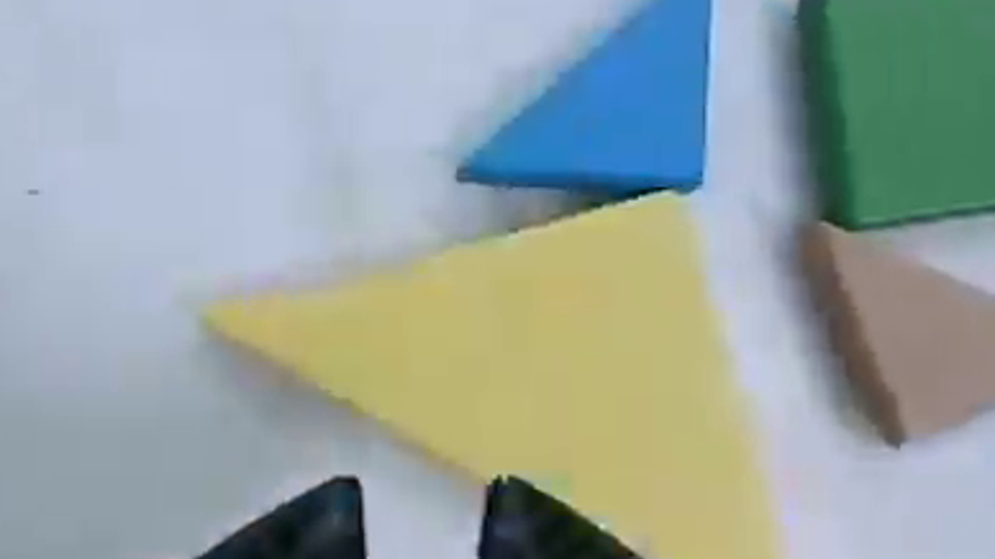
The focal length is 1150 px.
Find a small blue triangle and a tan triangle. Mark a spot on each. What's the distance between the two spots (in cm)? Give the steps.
Small blue triangle: pixel (627, 96), depth ≈ 15.8 cm
Tan triangle: pixel (934, 350), depth ≈ 15.8 cm
Difference in the image plane ≈ 5.4 cm
Depth difference = 15.8 - 15.8 = 0.0 cm
Straight-line distance = √(difference in the image plane² + depth difference²) = √(5.4² + 0.0²) = 5.4 cm
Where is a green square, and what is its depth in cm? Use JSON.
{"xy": [944, 85], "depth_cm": 15.8}
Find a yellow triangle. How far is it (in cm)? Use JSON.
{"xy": [550, 365], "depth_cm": 15.7}
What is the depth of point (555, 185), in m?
0.159
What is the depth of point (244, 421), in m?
0.165
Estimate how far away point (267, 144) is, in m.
0.165
